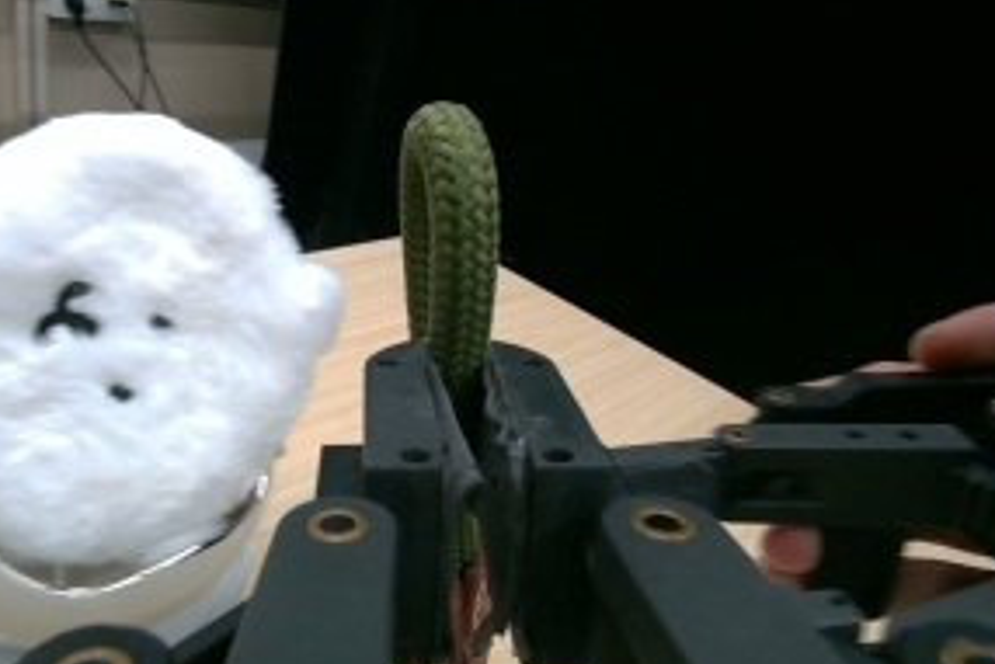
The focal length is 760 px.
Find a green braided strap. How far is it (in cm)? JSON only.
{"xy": [447, 165], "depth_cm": 9.3}
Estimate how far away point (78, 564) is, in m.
0.224
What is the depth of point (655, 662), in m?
0.061
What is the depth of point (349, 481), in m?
0.088
